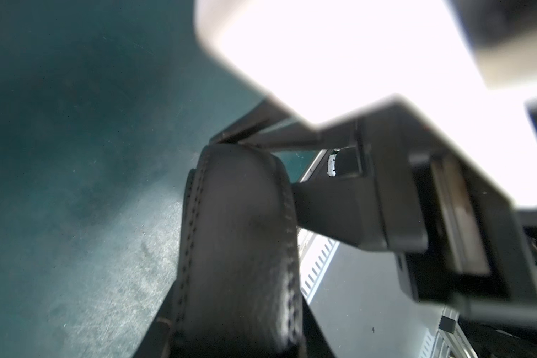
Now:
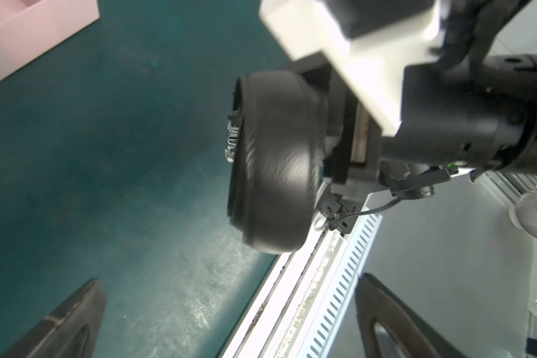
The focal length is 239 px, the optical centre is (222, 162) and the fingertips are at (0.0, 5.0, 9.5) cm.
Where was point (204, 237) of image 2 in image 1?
[173, 227]
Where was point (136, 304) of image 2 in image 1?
[81, 310]
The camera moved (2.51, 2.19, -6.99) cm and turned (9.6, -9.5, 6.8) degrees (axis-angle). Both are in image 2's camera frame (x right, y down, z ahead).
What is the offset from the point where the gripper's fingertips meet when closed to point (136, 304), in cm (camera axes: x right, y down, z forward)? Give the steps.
Match in image 1: (81, 310)
Lens distortion: small
Corrected for the turn = (81, 310) rotated by (-9.6, 9.5, -6.8) degrees = (137, 372)
Shift in y = 372 − 304 = 68 px
Pixels from centre = 372 − 162 = 210 px
Depth = (focal length × move down − pixels from centre × move ahead) ÷ shift = (239 × 2.19 − 210 × (-6.99)) ÷ 68 = (523.41 − (-1467.9)) ÷ 68 = 1991.31 ÷ 68 = 29.3 cm
Right of the camera ≈ -10.5 cm
Down from the camera ≈ 16.4 cm
Offset = (right, down, depth) − fingertips = (-10.5, 16.4, 29.3) − (0.0, 5.0, 9.5) = (-10.5, 11.4, 19.8) cm
Between the fingers? no
